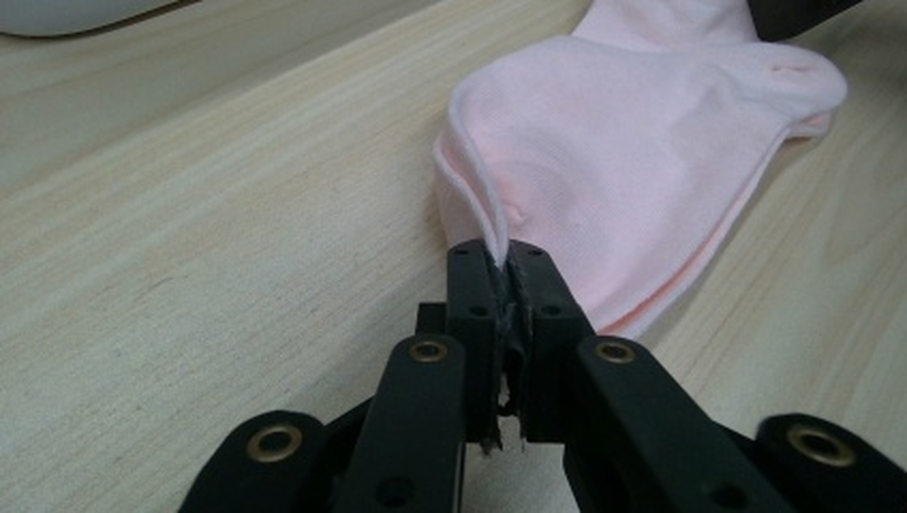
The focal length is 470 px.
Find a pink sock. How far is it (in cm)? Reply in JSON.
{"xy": [615, 133], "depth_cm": 13.9}
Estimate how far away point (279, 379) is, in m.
0.102
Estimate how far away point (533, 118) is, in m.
0.133
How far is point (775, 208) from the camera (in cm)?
15.2
